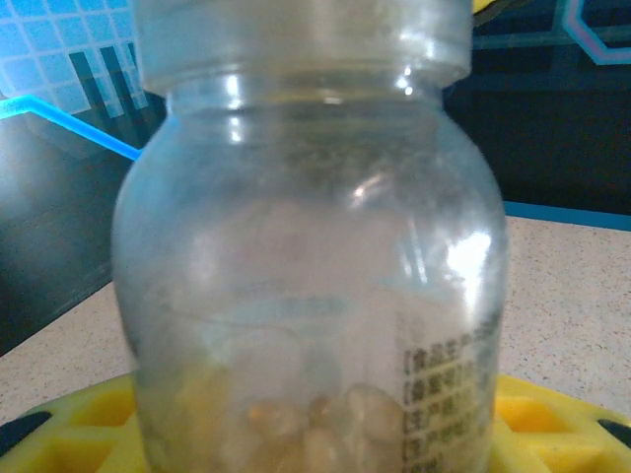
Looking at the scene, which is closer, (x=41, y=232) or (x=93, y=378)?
(x=93, y=378)

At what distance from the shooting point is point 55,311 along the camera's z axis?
0.498 meters

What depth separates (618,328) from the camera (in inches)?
14.67

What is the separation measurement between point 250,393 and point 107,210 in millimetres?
576

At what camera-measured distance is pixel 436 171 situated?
0.047 m

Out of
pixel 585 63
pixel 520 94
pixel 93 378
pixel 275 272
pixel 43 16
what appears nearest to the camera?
pixel 275 272

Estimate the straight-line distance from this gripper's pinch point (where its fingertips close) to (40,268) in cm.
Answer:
51.5

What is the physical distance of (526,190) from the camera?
1.979 feet

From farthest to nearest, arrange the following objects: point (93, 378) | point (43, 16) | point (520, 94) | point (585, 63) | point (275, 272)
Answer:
point (520, 94), point (585, 63), point (43, 16), point (93, 378), point (275, 272)

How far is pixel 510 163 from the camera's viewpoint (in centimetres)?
59.6

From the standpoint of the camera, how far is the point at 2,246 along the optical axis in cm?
43.7

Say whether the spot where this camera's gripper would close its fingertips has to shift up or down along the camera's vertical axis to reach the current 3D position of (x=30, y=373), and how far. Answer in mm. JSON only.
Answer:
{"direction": "down", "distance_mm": 119}

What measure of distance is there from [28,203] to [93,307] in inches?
6.05

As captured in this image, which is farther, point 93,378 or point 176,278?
point 93,378

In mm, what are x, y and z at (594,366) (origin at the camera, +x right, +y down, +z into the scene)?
(251, 117, 342)

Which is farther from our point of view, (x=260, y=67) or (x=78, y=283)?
(x=78, y=283)

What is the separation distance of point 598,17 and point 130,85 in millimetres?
613

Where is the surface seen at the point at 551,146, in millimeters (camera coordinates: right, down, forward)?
(345, -131, 555)

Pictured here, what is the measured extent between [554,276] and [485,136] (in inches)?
9.85

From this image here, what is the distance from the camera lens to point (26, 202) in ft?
1.479

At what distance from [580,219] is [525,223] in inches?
3.24

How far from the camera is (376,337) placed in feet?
0.136

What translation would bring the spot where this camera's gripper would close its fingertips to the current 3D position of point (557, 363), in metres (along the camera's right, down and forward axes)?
(0.222, 0.083, 0.257)

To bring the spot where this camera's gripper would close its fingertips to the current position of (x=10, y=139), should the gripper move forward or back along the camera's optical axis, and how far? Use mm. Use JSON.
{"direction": "forward", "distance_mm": 336}

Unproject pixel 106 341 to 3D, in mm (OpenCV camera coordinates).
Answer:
(-247, 125, 451)

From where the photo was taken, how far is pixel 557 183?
576 millimetres

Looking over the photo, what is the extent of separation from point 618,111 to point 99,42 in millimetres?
684
